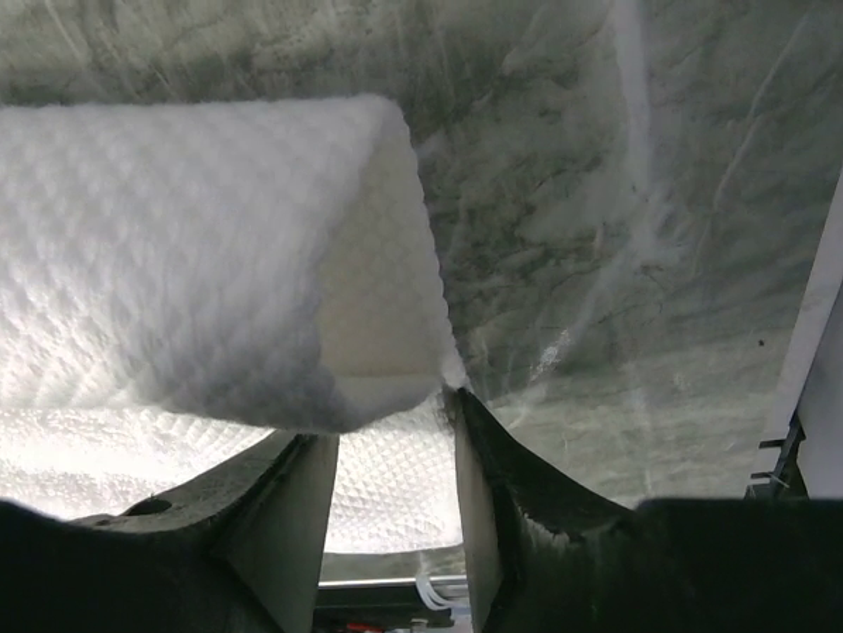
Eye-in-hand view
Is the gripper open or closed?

Open

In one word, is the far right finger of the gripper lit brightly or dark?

Dark

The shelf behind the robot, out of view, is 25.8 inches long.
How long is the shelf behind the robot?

25.8 inches

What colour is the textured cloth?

White

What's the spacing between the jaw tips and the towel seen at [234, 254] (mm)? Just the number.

94

